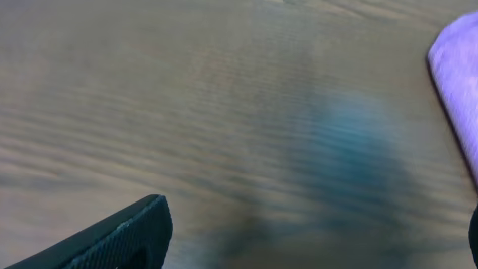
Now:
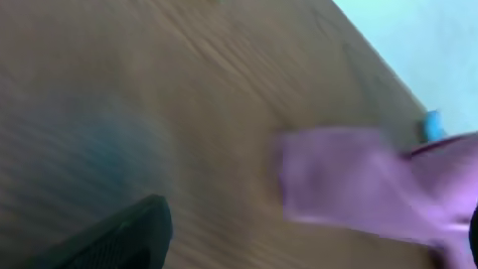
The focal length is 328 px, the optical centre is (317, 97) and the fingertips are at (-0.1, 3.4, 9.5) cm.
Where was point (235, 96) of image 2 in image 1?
[415, 37]
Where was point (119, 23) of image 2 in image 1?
[289, 25]
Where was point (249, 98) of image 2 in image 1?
[429, 33]
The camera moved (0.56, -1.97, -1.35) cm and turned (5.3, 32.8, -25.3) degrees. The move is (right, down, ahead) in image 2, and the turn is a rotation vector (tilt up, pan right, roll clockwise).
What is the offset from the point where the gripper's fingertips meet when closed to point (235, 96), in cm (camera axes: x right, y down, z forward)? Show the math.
Match in image 1: (415, 37)
Lens distortion: small
Without the rotation = (415, 37) rotated by (-5.3, -32.8, 25.3) degrees = (237, 74)
Shift in y = 74 − 96 = -22 px
Pixels from centre = 74 − 97 = -23 px
Depth = (focal length × move down − pixels from centre × move ahead) ÷ shift = (328 × (-1.97) − (-23) × (-1.35)) ÷ (-22) = (-646.16 − 31.05) ÷ (-22) = -677.21 ÷ (-22) = 30.8 cm
Right of the camera = (x − centre x) × depth ÷ focal length = (235 − 317) × 30.8 ÷ 328 = -7.7 cm
Down from the camera = (y − centre y) × depth ÷ focal length = (96 − 97) × 30.8 ÷ 328 = -0.1 cm
From the fingertips = (right, down, depth) − fingertips = (-7.7, -0.1, 30.8) − (-0.1, 3.4, 9.5) = (-7.6, -3.5, 21.3) cm
Between the fingers? no
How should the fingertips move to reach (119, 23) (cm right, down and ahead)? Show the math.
Match in image 1: (289, 25)
Lens distortion: small
Without the rotation = (289, 25) rotated by (-5.3, -32.8, 25.3) degrees = (113, -9)
Shift in y = -9 − 23 = -32 px
Pixels from centre = -9 − 97 = -106 px
Depth = (focal length × move down − pixels from centre × move ahead) ÷ shift = (328 × (-1.97) − (-106) × (-1.35)) ÷ (-32) = (-646.16 − 143.1) ÷ (-32) = -789.26 ÷ (-32) = 24.7 cm
Right of the camera ≈ -15.1 cm
Down from the camera ≈ -5.6 cm
From the fingertips = (right, down, depth) − fingertips = (-15.1, -5.6, 24.7) − (-0.1, 3.4, 9.5) = (-15.0, -9.0, 15.2) cm
Between the fingers? no
